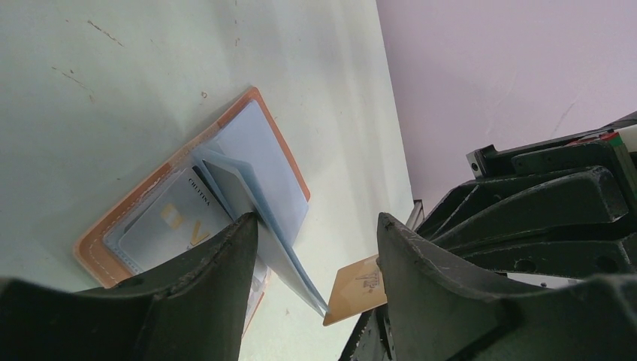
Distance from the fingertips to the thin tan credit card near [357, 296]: 0.051 meters.
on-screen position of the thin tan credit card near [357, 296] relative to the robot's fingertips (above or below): Below.
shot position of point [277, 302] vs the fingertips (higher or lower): Lower.
